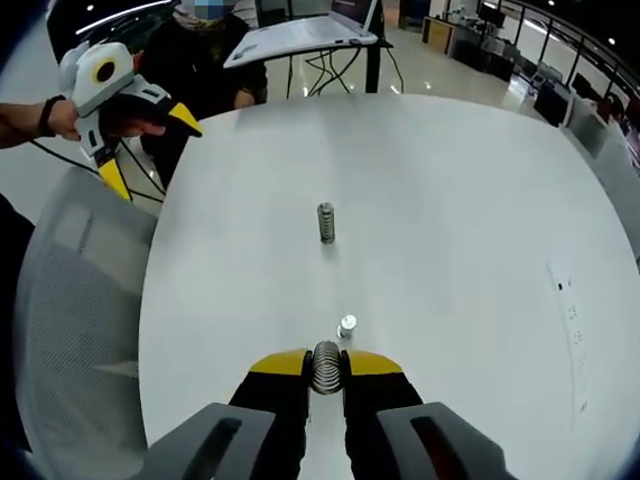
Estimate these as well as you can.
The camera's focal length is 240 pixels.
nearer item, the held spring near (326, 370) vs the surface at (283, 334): the held spring near (326, 370)
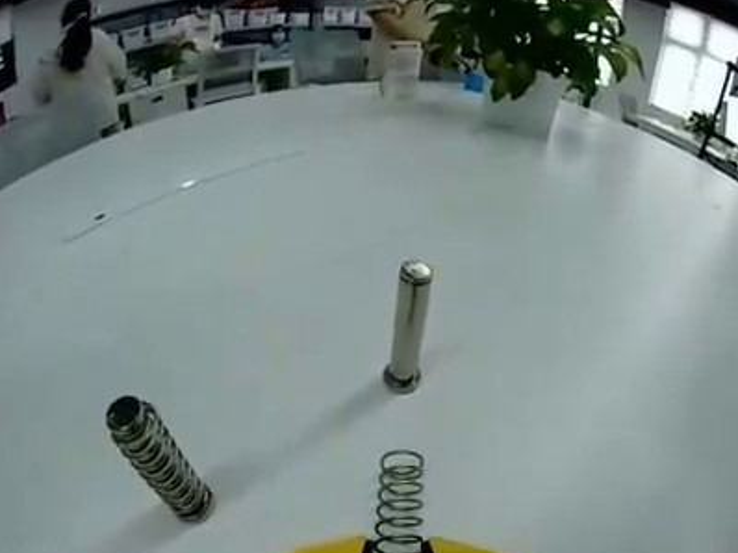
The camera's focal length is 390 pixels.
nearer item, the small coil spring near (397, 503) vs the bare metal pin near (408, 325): the small coil spring
